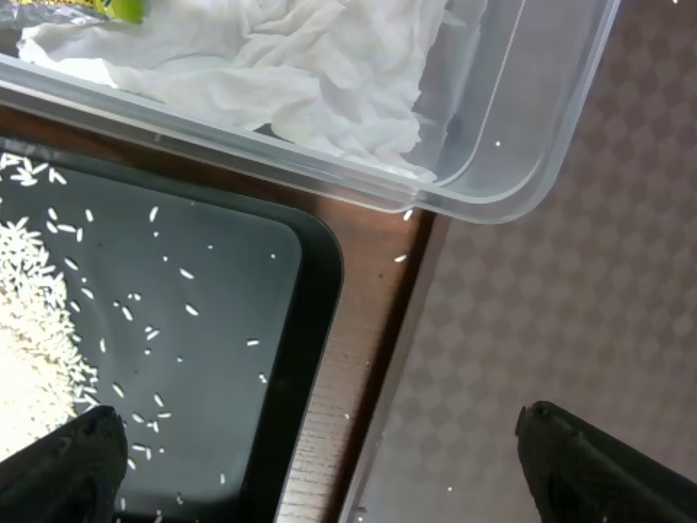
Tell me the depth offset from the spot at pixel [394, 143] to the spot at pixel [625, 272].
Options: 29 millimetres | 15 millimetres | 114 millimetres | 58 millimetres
58 millimetres
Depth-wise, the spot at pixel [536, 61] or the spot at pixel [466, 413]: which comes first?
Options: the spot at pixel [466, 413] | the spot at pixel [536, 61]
the spot at pixel [536, 61]
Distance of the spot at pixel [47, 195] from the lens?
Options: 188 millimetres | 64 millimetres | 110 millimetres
188 millimetres
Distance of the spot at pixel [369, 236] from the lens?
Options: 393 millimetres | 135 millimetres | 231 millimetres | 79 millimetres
231 millimetres
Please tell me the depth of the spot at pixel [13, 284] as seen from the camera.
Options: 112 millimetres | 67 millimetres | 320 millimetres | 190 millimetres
190 millimetres
